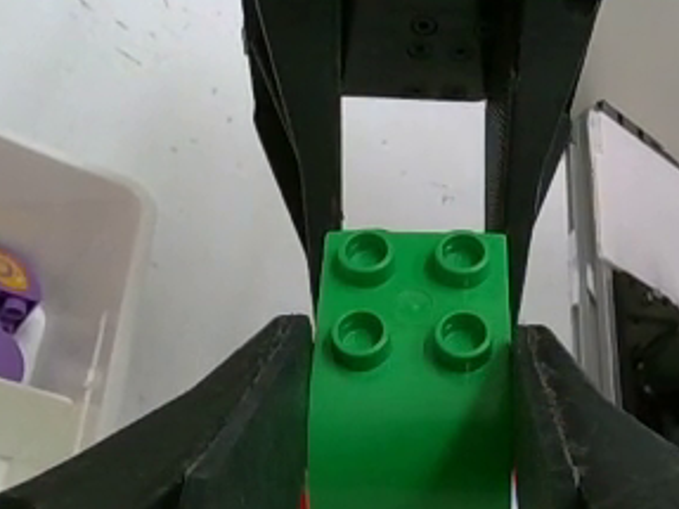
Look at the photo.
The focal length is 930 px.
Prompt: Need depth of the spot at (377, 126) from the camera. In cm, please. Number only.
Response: 67.7

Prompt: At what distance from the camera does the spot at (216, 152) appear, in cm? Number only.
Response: 57.1

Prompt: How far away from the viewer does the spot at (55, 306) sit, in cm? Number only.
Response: 44.0

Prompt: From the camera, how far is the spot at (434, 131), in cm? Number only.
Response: 71.8

